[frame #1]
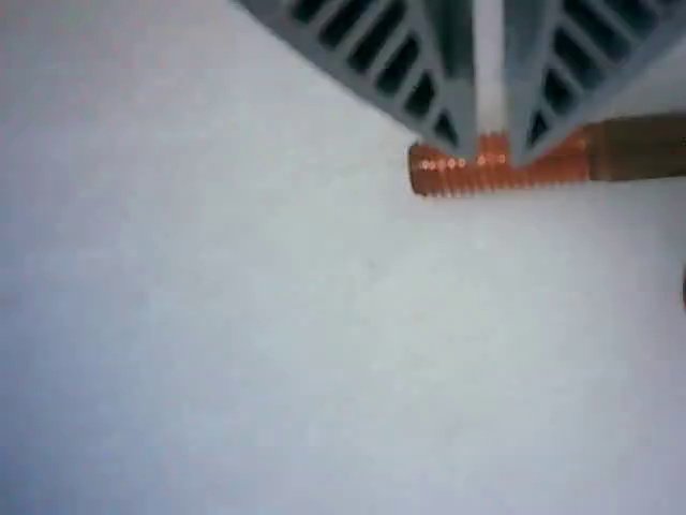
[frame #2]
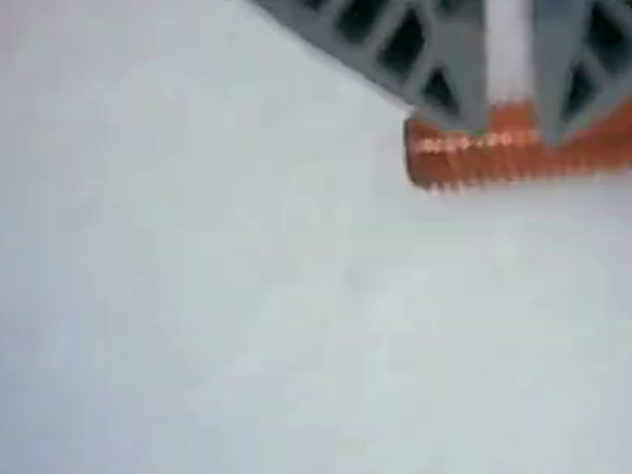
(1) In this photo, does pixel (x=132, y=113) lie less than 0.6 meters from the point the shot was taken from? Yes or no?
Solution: Yes.
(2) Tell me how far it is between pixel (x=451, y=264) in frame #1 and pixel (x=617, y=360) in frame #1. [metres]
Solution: About 0.070 meters.
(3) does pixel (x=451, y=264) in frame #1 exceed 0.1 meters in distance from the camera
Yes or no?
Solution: Yes.
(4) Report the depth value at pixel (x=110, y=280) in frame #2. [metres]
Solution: About 0.209 meters.
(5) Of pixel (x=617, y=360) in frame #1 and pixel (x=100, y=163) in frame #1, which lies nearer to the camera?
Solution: Pixel (x=617, y=360) in frame #1.
